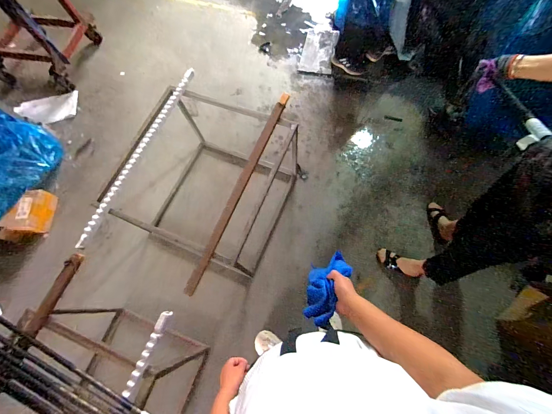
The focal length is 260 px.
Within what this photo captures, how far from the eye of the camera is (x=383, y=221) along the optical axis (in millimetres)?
1403

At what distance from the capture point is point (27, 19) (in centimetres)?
143.9

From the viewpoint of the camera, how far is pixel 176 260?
4.804 ft

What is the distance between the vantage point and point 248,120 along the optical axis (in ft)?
5.69

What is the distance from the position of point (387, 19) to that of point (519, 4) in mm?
577

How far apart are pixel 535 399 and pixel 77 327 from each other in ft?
5.32

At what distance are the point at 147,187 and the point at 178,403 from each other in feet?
3.80

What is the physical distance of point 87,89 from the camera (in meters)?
1.77

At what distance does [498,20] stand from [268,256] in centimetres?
153.8

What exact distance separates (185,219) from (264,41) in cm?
139.8

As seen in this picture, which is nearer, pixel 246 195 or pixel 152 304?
pixel 246 195

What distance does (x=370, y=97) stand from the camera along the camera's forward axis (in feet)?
5.49

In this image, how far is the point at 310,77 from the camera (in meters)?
1.78

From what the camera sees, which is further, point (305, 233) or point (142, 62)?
point (142, 62)

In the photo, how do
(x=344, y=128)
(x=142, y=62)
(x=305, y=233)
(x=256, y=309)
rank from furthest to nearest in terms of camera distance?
1. (x=142, y=62)
2. (x=344, y=128)
3. (x=305, y=233)
4. (x=256, y=309)

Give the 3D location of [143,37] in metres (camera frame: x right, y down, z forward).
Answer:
(-1.028, -1.318, 1.987)

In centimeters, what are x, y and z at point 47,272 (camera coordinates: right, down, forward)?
(-130.1, 37.3, 145.8)

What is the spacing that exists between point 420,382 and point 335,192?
3.733ft

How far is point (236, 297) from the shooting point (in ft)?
4.51

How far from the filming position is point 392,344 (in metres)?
0.44

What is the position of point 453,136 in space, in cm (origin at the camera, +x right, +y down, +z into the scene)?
(94.3, -37.5, 136.0)

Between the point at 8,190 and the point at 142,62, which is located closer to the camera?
the point at 8,190

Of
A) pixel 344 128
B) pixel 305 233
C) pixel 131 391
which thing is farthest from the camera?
pixel 344 128
